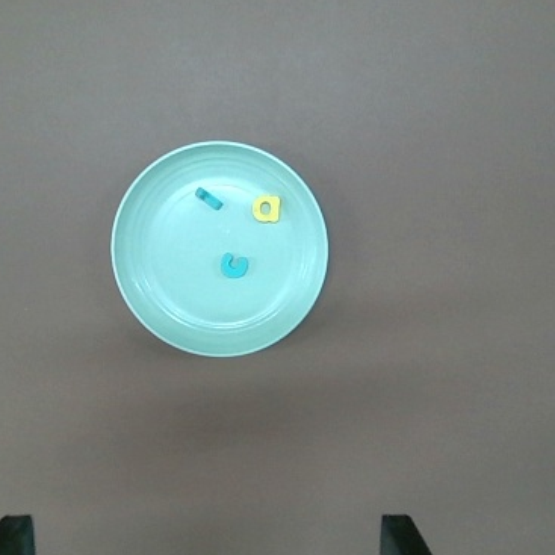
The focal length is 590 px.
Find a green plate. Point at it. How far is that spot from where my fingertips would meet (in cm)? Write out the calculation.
Where the fingertips would meet: at (209, 527), depth ≈ 16.4 cm
Green plate: at (176, 230), depth ≈ 54.8 cm
Forward = object depth − fingertip depth = 54.8 − 16.4 = 38.4 cm
Right of the fingertips ≈ -5.5 cm
Down from the fingertips ≈ -13.3 cm
Distance = √(forward² + right² + down²) = √(38.4² + (-5.5)² + (-13.3)²) = 41.0 cm
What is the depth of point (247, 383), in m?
0.58
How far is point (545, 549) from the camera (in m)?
0.62
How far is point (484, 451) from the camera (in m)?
0.60
